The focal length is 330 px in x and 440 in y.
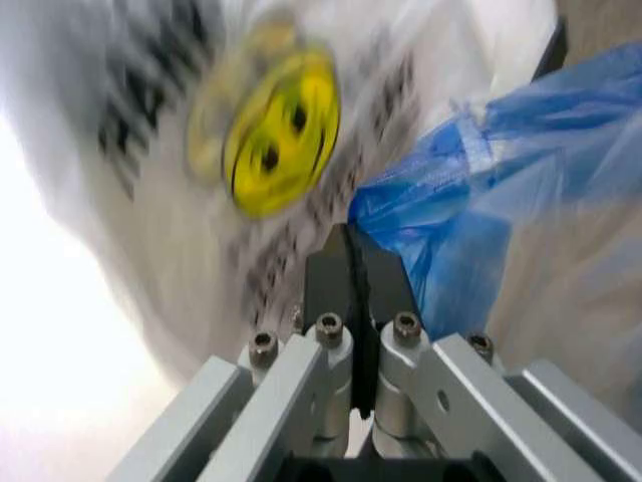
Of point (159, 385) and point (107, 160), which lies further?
point (159, 385)

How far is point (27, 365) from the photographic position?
202 mm

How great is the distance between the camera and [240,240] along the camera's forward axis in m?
0.258

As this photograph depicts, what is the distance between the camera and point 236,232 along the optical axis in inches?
10.02

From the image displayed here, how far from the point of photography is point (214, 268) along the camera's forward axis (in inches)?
9.43

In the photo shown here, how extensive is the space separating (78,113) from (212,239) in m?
0.102

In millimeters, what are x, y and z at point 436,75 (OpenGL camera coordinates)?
(103, 110, -283)

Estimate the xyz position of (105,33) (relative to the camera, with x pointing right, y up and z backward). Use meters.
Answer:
(-0.121, 0.089, -0.182)

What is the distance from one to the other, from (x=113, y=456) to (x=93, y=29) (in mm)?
221

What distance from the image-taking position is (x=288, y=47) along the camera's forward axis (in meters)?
0.228

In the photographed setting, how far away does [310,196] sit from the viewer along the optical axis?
0.879 feet

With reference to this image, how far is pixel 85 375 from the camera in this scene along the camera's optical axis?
22.2 cm

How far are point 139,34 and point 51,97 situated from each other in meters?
0.062

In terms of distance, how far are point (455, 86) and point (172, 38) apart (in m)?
0.231

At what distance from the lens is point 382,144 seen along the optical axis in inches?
11.18

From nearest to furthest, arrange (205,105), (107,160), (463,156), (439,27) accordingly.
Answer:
(463,156) → (107,160) → (205,105) → (439,27)

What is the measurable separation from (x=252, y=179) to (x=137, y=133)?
3.09 inches

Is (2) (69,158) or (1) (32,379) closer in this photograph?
(2) (69,158)

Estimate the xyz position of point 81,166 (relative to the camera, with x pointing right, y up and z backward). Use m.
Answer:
(-0.114, 0.028, -0.155)

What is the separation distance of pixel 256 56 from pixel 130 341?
0.581 feet

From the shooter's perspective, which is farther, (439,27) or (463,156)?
(439,27)

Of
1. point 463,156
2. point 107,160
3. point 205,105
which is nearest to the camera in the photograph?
point 463,156

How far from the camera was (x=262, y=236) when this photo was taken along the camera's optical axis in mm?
265
